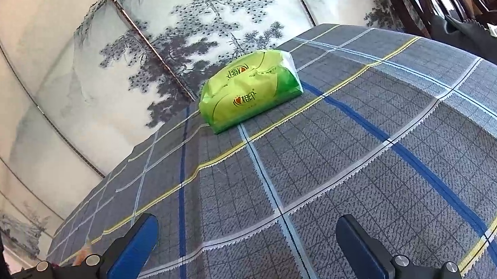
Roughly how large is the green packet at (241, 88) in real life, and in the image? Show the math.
Physical size ≈ 13.7 cm
Edge pixels: (199, 109), (294, 64)
Size in pixels = √((294 − 199)² + (109 − 64)²) = 105 px
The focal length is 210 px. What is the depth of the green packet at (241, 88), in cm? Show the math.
Depth = focal length × physical size / size in pixels = 210 × 13.7 / 105 = 27.4 cm
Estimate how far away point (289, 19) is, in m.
0.589
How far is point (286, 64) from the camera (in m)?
0.238
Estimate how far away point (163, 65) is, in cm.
55.5
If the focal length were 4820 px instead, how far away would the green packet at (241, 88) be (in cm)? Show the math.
Depth = focal length × physical size / size in pixels = 4820 × 13.7 / 105 = 628.9 cm
